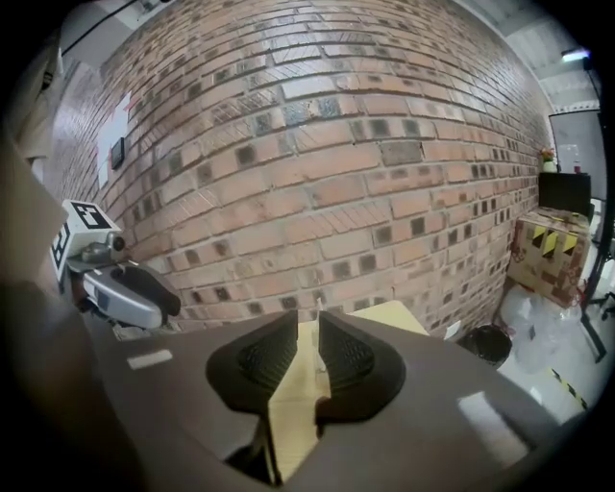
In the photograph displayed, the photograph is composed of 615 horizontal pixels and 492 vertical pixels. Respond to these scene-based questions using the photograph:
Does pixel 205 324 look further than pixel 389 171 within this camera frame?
Yes

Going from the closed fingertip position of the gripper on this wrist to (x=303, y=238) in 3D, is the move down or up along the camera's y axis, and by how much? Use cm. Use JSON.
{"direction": "up", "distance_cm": 5.8}

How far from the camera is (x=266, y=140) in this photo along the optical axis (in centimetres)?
26.0

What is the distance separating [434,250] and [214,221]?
577 millimetres

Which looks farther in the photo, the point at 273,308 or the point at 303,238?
the point at 273,308

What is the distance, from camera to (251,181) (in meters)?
0.282

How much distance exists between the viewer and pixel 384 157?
0.270 m

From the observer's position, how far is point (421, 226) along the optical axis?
0.312 metres

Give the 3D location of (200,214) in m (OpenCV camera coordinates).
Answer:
(-0.255, -0.062, 0.298)

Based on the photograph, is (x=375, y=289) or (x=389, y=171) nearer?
(x=389, y=171)

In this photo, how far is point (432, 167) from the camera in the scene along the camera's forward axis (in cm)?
27.3

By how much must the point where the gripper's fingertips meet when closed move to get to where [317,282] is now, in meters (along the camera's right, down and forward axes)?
(0.032, 0.050, 0.241)

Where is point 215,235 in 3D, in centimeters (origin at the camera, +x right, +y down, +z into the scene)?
(-21.8, -1.2, 31.3)

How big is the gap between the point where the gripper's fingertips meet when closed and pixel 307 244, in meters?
0.219

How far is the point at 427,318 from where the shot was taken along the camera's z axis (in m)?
0.402

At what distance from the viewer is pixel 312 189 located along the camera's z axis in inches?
11.42

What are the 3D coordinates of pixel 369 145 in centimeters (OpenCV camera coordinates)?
(13.2, -20.4, 26.5)

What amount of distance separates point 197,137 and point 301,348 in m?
0.553

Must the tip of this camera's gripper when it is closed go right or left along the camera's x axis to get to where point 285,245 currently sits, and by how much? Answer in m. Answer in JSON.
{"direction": "left", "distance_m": 0.041}

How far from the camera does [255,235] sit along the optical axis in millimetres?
314

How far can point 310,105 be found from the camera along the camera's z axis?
24.0 centimetres

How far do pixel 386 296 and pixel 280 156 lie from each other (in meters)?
0.441

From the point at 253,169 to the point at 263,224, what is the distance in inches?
4.67

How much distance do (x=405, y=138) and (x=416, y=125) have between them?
0.057m

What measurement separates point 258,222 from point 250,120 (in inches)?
8.86
